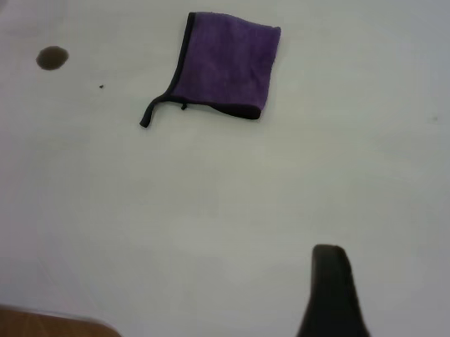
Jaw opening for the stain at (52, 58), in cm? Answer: 3.4 centimetres
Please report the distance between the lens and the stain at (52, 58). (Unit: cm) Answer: 58.7 centimetres
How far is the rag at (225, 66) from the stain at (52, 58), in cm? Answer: 20.0 centimetres
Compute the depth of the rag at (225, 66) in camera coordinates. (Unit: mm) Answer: 572 millimetres
